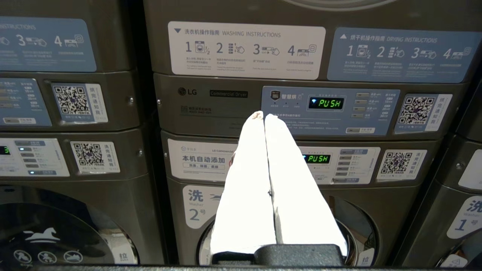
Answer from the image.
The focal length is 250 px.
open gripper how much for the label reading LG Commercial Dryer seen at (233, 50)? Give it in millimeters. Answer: around 94 millimeters
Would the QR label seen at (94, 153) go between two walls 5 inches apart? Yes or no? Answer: yes
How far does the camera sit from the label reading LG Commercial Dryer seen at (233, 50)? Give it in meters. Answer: around 0.459 meters
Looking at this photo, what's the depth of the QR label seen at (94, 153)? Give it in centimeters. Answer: around 57.3 centimeters
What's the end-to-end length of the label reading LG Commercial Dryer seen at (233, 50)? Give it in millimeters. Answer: around 285 millimeters
